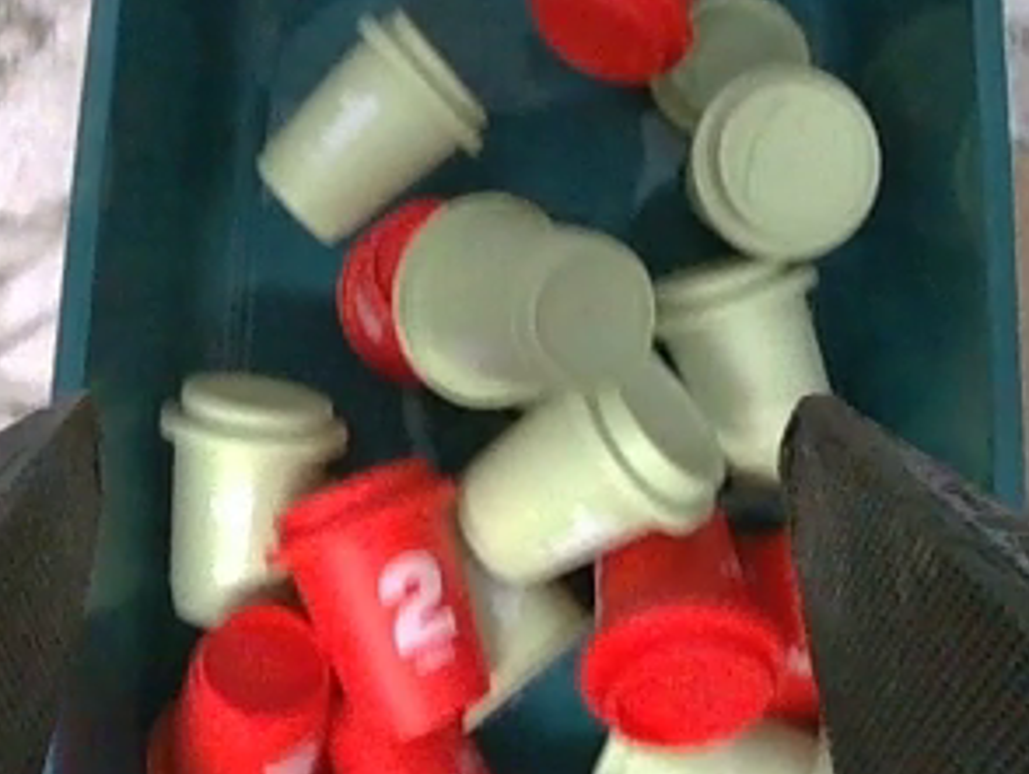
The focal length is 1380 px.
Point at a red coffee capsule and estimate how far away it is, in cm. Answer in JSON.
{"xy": [684, 653], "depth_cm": 23.4}
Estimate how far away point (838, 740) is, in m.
0.128
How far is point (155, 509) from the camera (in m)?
0.268
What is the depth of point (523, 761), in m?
0.280
